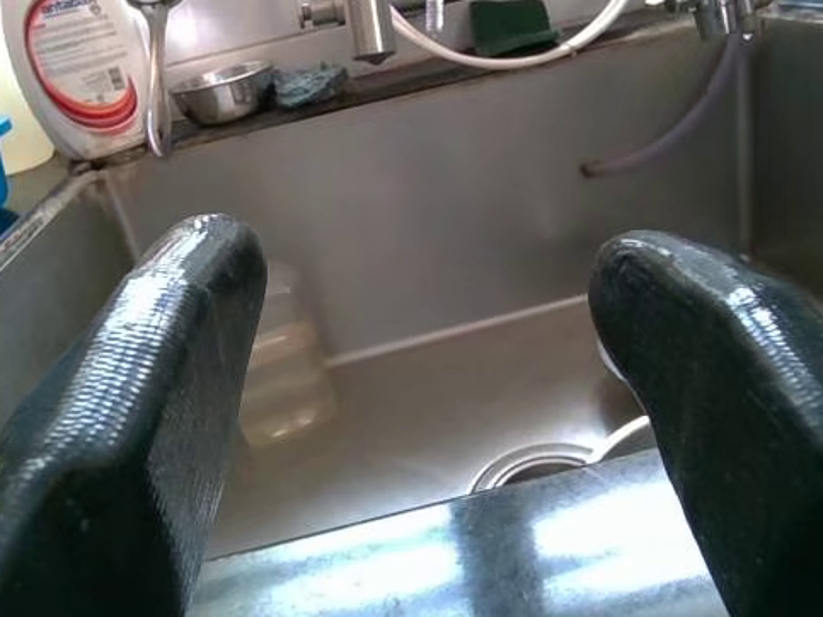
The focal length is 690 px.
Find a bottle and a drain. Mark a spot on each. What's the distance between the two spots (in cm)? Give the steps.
Bottle: at (75, 45), depth ~ 49.3 cm
Drain: at (534, 462), depth ~ 45.9 cm
Gap in the image plane ~ 43.5 cm
Depth gap = 49.3 - 45.9 = 3.4 cm
Total distance = sqrt(gap in the image plane**2 + depth gap**2) = sqrt(43.5**2 + 3.4**2) = 43.6 cm
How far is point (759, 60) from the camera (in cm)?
52.7
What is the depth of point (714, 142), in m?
0.57
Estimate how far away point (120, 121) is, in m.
0.51
